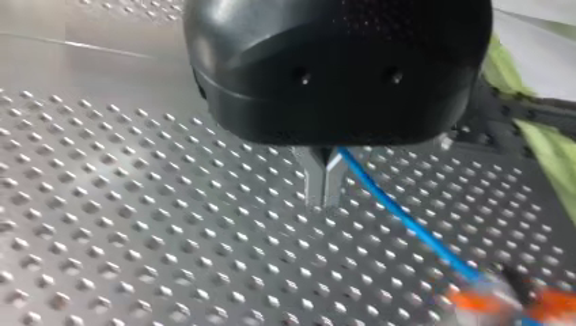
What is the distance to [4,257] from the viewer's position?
0.22 metres

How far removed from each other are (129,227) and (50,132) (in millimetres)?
96

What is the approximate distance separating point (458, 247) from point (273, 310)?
14.4cm

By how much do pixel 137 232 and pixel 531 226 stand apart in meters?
0.29

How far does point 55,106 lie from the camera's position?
0.978ft

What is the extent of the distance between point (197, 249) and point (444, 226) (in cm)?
17.8

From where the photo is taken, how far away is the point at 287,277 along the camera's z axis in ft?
0.82

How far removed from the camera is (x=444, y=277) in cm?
27.5

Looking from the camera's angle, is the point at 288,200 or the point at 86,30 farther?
the point at 86,30

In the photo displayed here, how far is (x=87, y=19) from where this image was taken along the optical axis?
0.37 meters

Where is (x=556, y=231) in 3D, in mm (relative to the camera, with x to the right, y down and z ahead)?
(208, 44, 327)

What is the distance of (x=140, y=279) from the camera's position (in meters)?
0.23

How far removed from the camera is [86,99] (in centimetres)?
30.9

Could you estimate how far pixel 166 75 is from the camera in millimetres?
348

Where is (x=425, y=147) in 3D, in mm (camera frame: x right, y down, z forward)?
(116, -25, 360)

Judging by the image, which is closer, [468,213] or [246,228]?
[246,228]

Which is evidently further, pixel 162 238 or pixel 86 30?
pixel 86 30
